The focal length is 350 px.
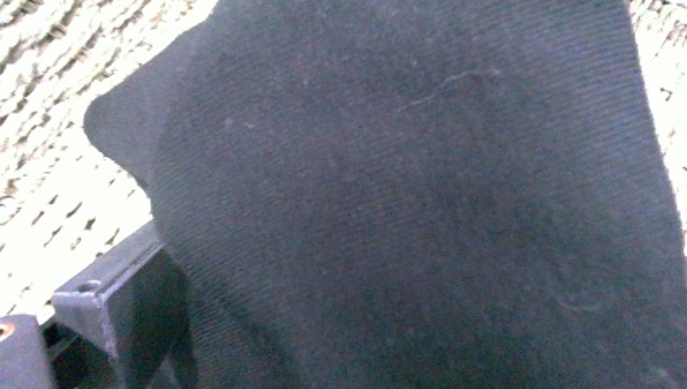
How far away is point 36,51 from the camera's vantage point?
0.346 ft

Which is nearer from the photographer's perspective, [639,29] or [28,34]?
[28,34]

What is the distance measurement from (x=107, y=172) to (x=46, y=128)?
24 mm

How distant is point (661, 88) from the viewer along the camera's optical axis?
126mm

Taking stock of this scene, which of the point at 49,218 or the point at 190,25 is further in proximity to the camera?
the point at 190,25

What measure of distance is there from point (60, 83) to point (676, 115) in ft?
0.693

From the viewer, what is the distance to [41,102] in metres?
0.113

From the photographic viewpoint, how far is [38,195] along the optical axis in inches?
4.78

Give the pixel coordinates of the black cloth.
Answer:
(422, 187)

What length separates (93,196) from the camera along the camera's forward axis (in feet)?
0.396

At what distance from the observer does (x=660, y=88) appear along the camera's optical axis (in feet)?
0.413

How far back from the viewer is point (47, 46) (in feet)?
0.352

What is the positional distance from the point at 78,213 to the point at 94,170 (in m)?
0.015

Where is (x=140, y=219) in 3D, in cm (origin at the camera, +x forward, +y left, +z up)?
(11.8, 6.9, -0.9)

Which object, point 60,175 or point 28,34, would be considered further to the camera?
point 60,175

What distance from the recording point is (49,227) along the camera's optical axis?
11.8cm

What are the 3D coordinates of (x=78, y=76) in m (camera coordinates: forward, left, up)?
(0.120, 0.091, 0.040)

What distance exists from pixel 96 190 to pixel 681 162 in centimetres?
20.0
